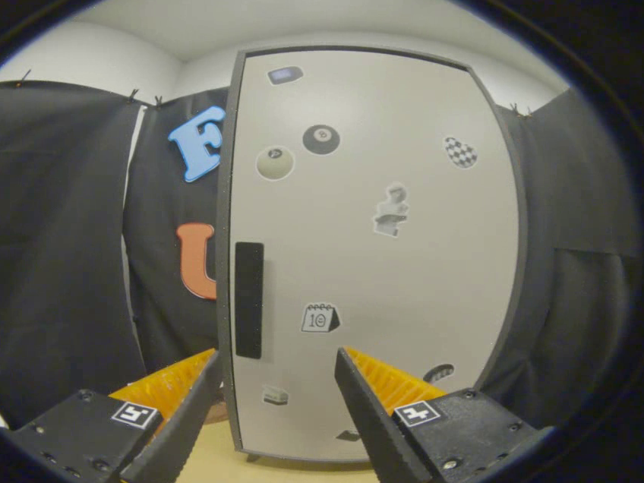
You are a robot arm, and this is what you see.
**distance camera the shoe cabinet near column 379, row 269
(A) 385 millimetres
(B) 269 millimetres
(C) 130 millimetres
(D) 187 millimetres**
B

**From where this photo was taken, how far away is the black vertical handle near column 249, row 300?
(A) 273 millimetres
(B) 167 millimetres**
A

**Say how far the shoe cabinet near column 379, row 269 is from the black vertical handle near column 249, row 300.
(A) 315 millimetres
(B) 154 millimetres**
B

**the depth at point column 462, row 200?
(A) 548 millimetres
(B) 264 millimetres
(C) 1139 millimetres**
B

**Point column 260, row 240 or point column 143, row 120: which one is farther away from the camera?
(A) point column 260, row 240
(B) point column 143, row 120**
B

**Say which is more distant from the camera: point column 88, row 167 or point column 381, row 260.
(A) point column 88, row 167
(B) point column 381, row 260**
A

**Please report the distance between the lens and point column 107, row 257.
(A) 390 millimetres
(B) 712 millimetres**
B

